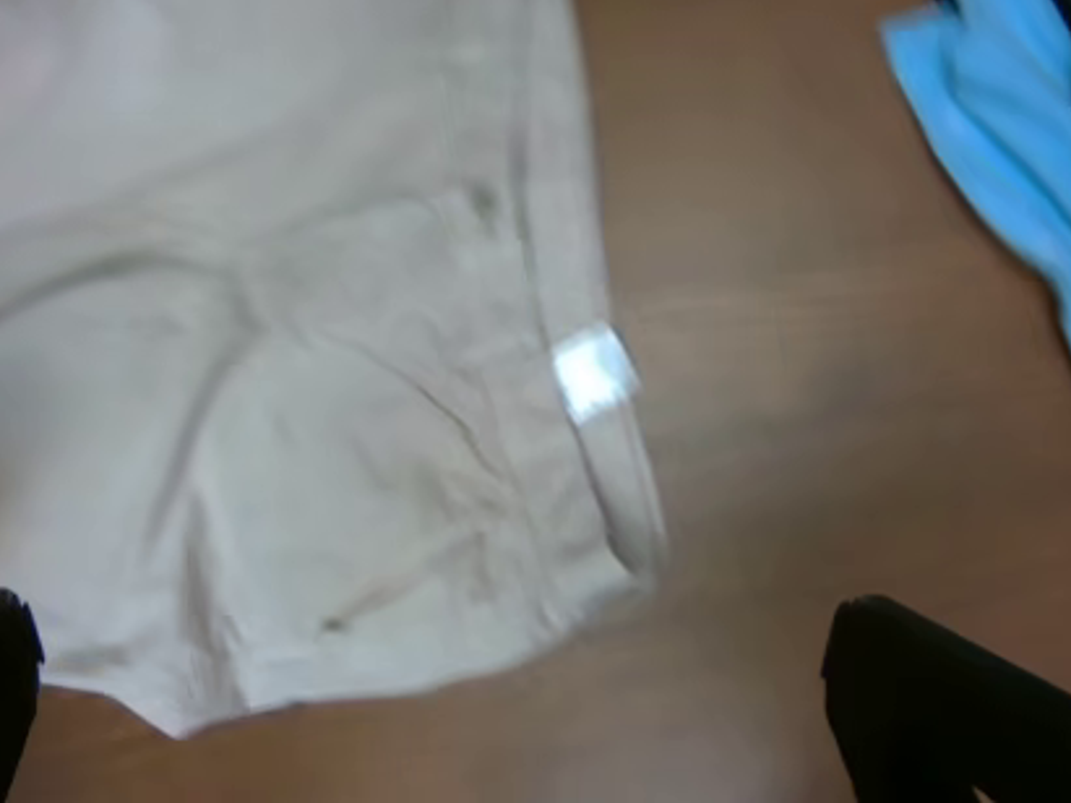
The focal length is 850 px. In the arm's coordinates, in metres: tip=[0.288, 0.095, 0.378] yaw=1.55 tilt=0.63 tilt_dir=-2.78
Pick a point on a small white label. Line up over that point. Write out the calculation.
Small white label: pixel (590, 358)
Where the gripper would land: (615, 495)
Error right in the picture ≈ -0.012 m
Error up in the picture ≈ 0.077 m
Picture right, in the arm's axes = (cos(yaw), sin(yaw)) = (cos(1.55), sin(1.55)) = (0.021, 1.000)
Picture up, in the arm's axes = (-sin(yaw), cos(yaw)) = (-1.000, 0.021)
Move = error right × picture right + error up × picture up = -0.012 × (0.021, 1.000) + 0.077 × (-1.000, 0.021) = (-0.077, -0.010) m
Goal = tip + move = (0.288, 0.095) + (-0.077, -0.010) = (0.211, 0.085) m
Distance to move = √((-0.077)² + (-0.010)²) = 0.078 m
Lined up already (within 0.02 m)? 0.078 ≥ 0.02, so no
